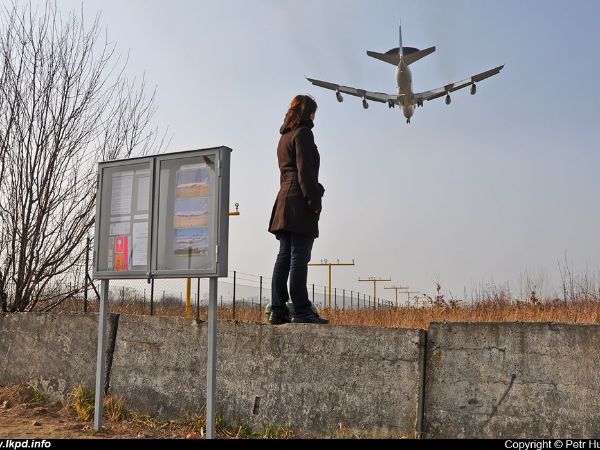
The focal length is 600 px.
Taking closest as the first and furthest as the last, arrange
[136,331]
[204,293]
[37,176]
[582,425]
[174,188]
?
1. [582,425]
2. [174,188]
3. [136,331]
4. [37,176]
5. [204,293]

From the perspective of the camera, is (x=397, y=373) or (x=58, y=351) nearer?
(x=397, y=373)

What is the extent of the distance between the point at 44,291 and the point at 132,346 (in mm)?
2670

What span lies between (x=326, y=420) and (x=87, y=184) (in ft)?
15.1

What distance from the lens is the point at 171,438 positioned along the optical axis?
4640mm

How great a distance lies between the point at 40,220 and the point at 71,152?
3.05 feet

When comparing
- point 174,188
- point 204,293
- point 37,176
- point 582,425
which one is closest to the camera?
point 582,425

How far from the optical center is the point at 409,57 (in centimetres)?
3814

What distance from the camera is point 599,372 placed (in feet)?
12.4

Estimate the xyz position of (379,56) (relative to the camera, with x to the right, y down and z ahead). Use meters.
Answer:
(5.13, -10.85, 38.43)

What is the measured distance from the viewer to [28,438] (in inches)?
179

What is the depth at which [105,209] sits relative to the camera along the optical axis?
4906mm

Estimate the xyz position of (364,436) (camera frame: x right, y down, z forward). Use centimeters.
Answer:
(46, 153, 432)

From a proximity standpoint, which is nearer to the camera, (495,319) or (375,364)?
(375,364)

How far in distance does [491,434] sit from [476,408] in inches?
7.4

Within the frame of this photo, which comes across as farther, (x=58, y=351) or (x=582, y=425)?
(x=58, y=351)

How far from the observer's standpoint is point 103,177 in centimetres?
497

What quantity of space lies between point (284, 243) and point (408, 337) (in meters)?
1.33

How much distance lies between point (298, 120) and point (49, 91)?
3936 millimetres

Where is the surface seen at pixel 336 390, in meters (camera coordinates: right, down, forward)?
(0.27, 1.23, 4.45)

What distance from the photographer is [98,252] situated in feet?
15.9

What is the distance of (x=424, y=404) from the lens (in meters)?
4.19

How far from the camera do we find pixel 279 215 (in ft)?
16.1
